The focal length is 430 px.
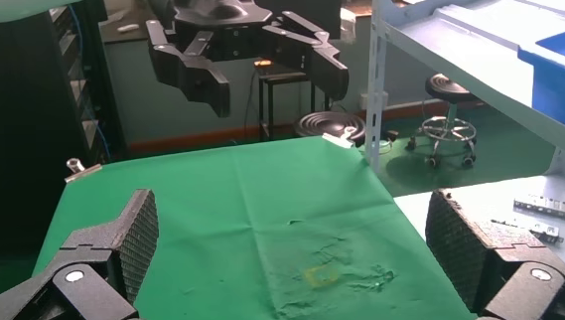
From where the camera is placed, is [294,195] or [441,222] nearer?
[441,222]

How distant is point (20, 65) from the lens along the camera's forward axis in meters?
1.596

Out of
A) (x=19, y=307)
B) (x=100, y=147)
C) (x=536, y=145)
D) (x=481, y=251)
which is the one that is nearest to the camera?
(x=19, y=307)

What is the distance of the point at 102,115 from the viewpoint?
2.262 meters

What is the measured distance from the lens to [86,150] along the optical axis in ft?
5.953

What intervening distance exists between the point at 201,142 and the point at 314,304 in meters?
2.201

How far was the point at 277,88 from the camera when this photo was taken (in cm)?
262.1

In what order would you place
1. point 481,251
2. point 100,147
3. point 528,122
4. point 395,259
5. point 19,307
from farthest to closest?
1. point 100,147
2. point 395,259
3. point 528,122
4. point 481,251
5. point 19,307

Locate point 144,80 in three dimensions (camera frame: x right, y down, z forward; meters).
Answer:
(-0.779, -0.444, 2.432)

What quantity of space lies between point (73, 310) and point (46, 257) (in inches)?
26.03

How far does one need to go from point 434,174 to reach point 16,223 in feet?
6.936

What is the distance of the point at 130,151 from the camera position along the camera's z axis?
2596 mm

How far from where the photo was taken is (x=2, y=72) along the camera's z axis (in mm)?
1590

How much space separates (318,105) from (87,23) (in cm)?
136.2

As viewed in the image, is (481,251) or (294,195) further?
(294,195)

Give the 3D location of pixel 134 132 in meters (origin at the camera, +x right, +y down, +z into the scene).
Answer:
(-0.883, -0.162, 2.559)

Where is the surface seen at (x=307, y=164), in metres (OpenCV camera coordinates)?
(0.049, 0.010, 0.873)

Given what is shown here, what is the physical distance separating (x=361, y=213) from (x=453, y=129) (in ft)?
6.620

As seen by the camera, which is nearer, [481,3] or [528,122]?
[528,122]

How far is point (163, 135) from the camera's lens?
2.613 meters

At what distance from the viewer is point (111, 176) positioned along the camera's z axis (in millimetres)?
851

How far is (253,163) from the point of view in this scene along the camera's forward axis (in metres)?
0.882

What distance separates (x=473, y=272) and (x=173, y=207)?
0.684m
